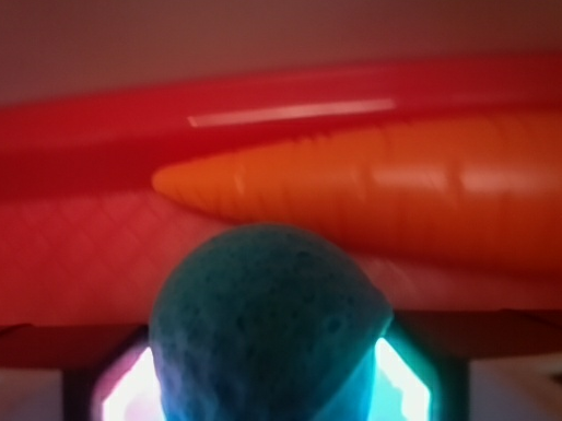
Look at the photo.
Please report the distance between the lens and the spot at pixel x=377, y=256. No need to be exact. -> 8 centimeters
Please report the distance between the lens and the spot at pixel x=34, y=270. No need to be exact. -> 9 centimeters
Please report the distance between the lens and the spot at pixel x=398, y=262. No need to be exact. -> 8 centimeters
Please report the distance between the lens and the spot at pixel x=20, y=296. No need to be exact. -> 9 centimeters
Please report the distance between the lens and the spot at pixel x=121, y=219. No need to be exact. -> 9 centimeters
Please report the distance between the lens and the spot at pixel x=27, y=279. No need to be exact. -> 9 centimeters
